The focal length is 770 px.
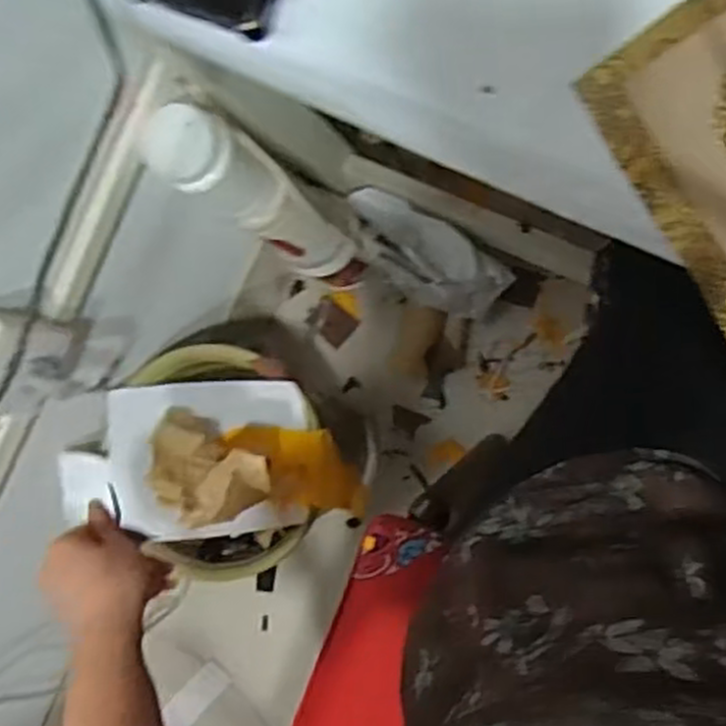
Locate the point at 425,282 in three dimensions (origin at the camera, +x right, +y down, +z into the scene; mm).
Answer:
(91, -101, 1025)

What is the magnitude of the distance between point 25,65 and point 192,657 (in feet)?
2.793

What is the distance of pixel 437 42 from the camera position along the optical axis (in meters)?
0.389

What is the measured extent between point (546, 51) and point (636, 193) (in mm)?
80

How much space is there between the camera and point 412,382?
43.91 inches

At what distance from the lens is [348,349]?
1.149m

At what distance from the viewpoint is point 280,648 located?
3.843 feet

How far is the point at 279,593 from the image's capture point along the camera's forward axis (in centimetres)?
117.1

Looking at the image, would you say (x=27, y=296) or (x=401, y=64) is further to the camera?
(x=27, y=296)

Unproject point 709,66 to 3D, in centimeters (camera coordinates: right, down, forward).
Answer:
(16.2, -13.8, 34.4)

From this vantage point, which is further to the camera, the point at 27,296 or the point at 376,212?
the point at 376,212

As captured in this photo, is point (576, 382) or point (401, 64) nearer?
point (401, 64)

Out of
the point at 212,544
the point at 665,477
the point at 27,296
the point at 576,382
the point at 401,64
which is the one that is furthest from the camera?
the point at 212,544

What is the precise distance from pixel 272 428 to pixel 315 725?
345mm

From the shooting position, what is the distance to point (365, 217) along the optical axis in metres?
1.011

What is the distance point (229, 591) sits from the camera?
1192 millimetres

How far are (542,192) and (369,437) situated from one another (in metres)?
0.778

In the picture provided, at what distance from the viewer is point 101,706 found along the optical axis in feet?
1.665

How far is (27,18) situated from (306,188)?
0.385 metres

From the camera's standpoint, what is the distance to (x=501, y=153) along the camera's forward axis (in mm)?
385

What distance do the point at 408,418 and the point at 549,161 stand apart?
768mm

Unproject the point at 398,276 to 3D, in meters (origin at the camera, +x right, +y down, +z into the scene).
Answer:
(0.057, -0.109, 1.040)

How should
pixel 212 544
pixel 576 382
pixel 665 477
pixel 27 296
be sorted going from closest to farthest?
pixel 665 477 < pixel 576 382 < pixel 27 296 < pixel 212 544
